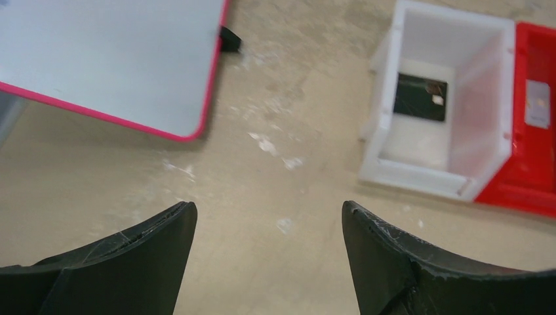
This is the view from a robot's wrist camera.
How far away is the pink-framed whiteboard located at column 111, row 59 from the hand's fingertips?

That's about 0.204 m.

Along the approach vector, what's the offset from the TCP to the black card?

Close to 0.208 m.

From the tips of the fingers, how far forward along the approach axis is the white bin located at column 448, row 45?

About 0.221 m, forward only.

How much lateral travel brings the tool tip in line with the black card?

Approximately 0.177 m to the right.

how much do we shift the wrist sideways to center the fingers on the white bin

Best guess: 0.193 m to the right.

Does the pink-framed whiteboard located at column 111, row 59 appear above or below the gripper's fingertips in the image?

In the image, the pink-framed whiteboard located at column 111, row 59 is above the gripper's fingertips.

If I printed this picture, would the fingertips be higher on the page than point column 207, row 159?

No.

